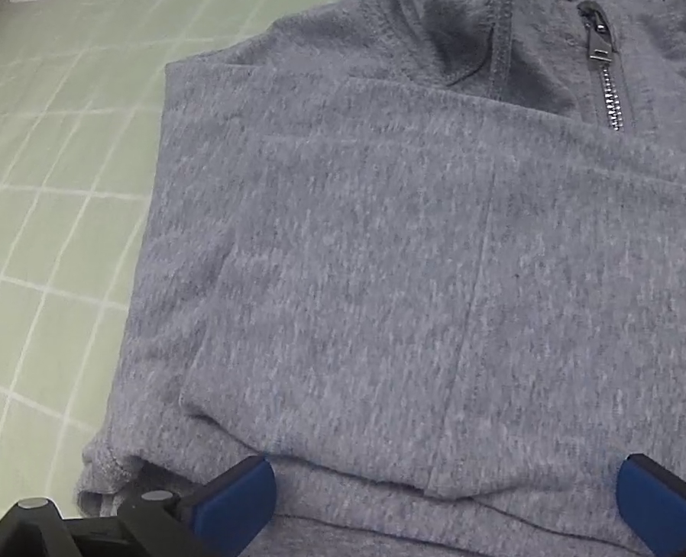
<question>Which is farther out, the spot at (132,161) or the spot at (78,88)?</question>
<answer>It's the spot at (78,88).</answer>
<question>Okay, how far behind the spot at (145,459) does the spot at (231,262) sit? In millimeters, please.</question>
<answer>32 millimetres behind.</answer>
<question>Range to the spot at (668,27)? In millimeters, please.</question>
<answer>Maybe 184 millimetres.</answer>
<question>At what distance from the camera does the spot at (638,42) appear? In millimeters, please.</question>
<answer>The spot at (638,42) sits about 190 millimetres away.</answer>
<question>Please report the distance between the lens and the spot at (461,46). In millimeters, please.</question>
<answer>191 millimetres from the camera.</answer>
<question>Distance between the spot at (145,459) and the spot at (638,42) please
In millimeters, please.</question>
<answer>Best guess: 229 millimetres.</answer>
